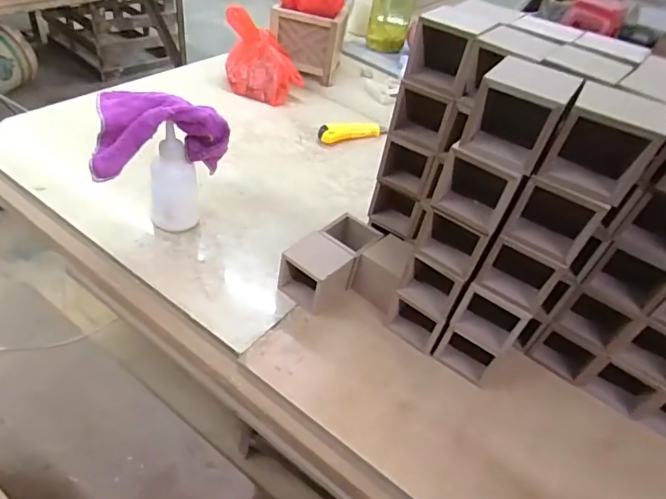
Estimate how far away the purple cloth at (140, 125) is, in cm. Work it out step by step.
Opposite edges: (97, 135), (230, 135)
Real span ≈ 15.6 cm
Span in pixels = 230 - 97 = 133 px
Focal length ≈ 470 px
Distance from the camera = focal length × real span / span in pixels = 470 × 15.6 / 133 = 55.1 cm
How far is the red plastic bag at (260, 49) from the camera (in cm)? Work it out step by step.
Opposite edges: (225, 10), (287, 98)
Real span ≈ 21.6 cm
Span in pixels = √((287 - 225)² + (98 - 10)²) = 108 px
Distance from the camera = focal length × real span / span in pixels = 470 × 21.6 / 108 = 94.0 cm
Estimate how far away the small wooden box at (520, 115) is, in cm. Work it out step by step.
Opposite edges: (539, 64), (499, 166)
Real span ≈ 8.8 cm
Span in pixels = √((539 - 499)² + (166 - 64)²) = 110 px
Distance from the camera = focal length × real span / span in pixels = 470 × 8.8 / 110 = 37.6 cm
